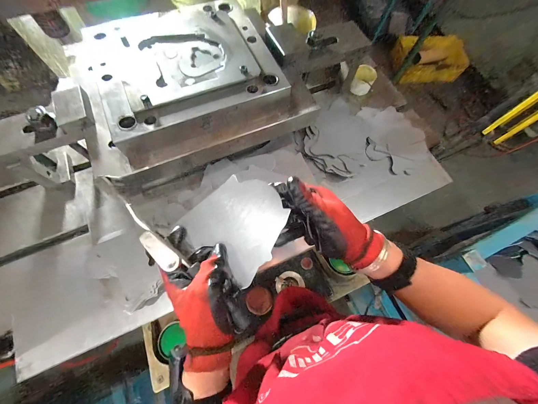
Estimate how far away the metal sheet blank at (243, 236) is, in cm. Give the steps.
Opposite edges: (254, 179), (196, 248)
Real size ≈ 12.3 cm
Size in the image = √((254 − 196)² + (248 − 179)²) = 90 px
Focal length ≈ 240 px
Depth = focal length × real size / size in the image = 240 × 12.3 / 90 = 32.8 cm
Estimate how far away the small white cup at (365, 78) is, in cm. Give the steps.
Opposite edges: (370, 65), (357, 96)
Real size ≈ 9.6 cm
Size in the image = √((370 − 357)² + (96 − 65)²) = 34 px
Depth = focal length × real size / size in the image = 240 × 9.6 / 34 = 67.8 cm
